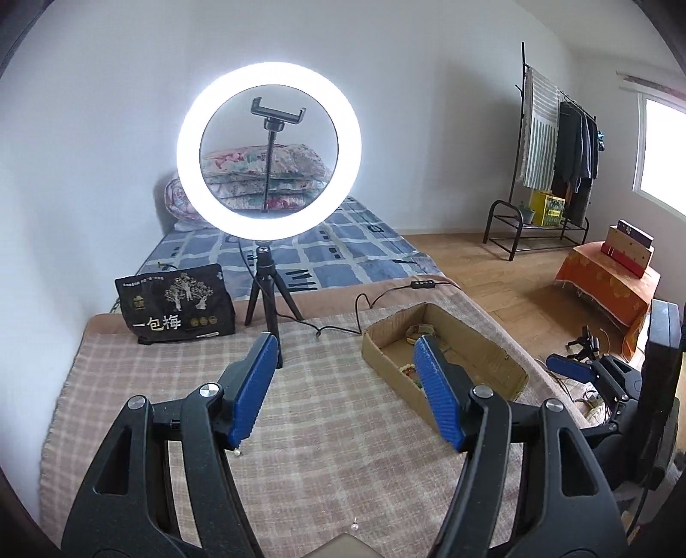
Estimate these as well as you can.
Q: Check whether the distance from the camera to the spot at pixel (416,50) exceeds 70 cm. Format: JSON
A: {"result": true}
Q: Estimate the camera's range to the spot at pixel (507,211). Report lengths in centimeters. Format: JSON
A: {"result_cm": 187.3}
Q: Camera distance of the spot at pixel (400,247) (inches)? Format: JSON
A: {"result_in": 37.3}
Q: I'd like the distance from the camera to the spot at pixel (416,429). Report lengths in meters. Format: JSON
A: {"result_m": 0.323}
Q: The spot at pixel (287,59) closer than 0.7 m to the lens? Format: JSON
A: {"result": false}
